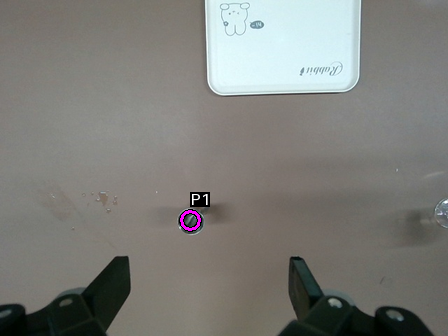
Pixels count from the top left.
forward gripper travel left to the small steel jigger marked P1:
0.313 meters
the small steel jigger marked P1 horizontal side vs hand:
left
